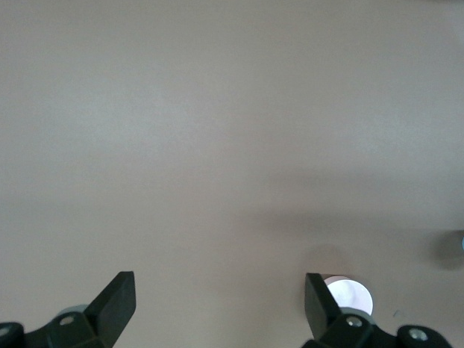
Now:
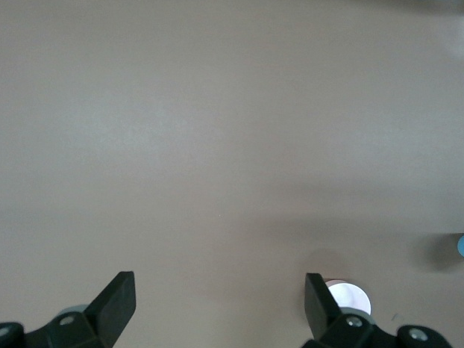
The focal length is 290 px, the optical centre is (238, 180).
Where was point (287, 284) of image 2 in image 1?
[288, 280]
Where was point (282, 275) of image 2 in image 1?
[283, 271]
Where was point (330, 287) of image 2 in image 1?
[332, 284]
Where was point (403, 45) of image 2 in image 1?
[413, 34]
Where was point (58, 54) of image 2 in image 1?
[52, 39]
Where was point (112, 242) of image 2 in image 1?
[109, 235]
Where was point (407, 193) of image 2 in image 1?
[413, 189]
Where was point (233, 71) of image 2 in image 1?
[235, 59]
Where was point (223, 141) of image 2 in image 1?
[224, 133]
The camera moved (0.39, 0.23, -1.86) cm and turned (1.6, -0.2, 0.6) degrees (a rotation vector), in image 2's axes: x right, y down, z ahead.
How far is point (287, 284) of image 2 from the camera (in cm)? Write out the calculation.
Same point in image 1: (288, 280)
Lens distortion: small
Without the rotation = (288, 280) rotated by (-1.6, 0.2, -0.6) degrees = (291, 289)
Parallax in y = 289 - 284 = 5 px, too small to triangulate
Estimated depth ≈ 63.6 cm
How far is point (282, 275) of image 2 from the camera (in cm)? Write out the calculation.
Same point in image 1: (283, 271)
Lens distortion: small
Without the rotation = (283, 271) rotated by (-1.6, 0.2, -0.6) degrees = (285, 280)
Parallax in y = 280 - 275 = 5 px, too small to triangulate
Estimated depth ≈ 63.4 cm
